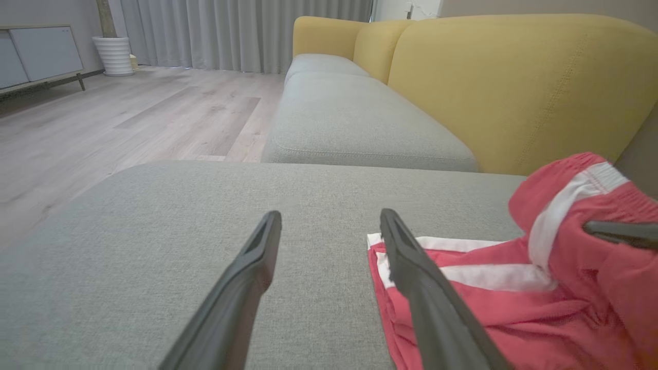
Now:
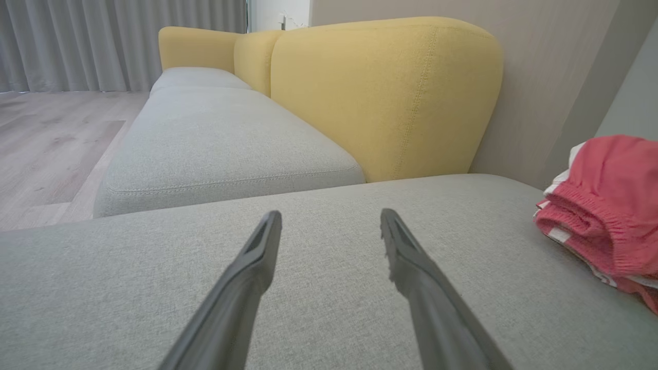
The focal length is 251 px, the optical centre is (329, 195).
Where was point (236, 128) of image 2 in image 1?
[365, 111]
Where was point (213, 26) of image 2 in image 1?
[339, 15]
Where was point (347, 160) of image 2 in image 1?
[464, 151]
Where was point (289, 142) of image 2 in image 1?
[410, 128]
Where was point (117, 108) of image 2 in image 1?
[254, 87]
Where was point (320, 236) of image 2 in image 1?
[445, 200]
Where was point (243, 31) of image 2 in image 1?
[367, 19]
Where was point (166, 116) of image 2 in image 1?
[309, 97]
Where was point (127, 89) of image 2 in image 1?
[261, 71]
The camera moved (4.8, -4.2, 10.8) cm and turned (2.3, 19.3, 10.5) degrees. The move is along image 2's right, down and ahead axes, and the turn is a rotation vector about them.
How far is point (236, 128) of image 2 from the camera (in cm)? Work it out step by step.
In image 1: (365, 111)
Lens distortion: small
Without the rotation = (365, 111) rotated by (-2.3, -19.3, -10.5) degrees = (265, 123)
Shift in x = 265 - 236 = 29 px
Pixels from centre = 265 - 329 = -64 px
Depth = (focal length · move right - pixels from centre · move ahead) / shift = (251 · 4.8 - (-64) · 10.8) / 29 = (1204.8 - (-691.2)) / 29 = 1896 / 29 = 65.4 cm
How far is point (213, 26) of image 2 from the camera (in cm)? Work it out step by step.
In image 1: (339, 15)
Lens distortion: small
Without the rotation = (339, 15) rotated by (-2.3, -19.3, -10.5) degrees = (219, 28)
Shift in x = 219 - 213 = 6 px, too small to triangulate
Depth ≈ 290.2 cm
